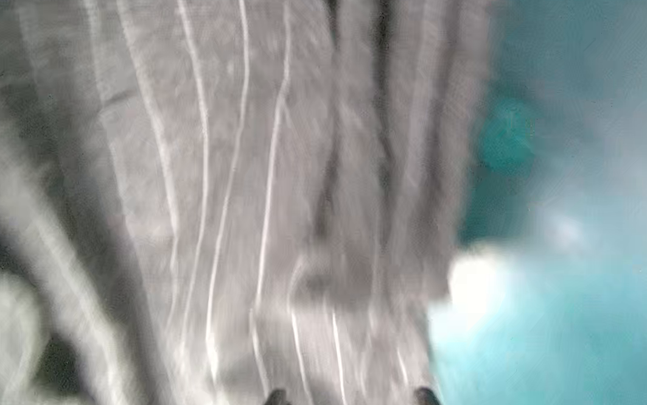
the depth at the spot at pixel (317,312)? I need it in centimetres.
Roughly 12 centimetres.
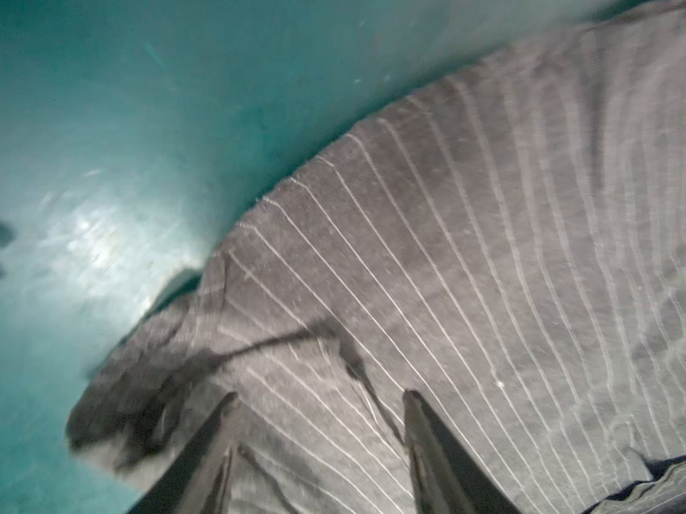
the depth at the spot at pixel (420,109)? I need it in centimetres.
Roughly 11 centimetres.
